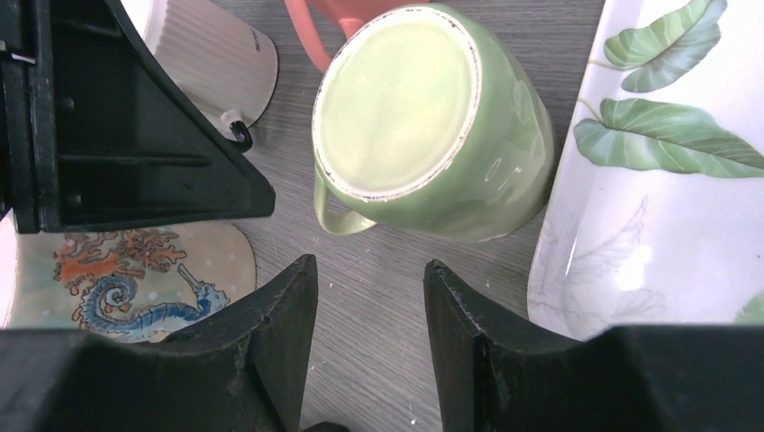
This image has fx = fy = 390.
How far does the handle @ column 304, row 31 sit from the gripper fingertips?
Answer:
0.140 meters
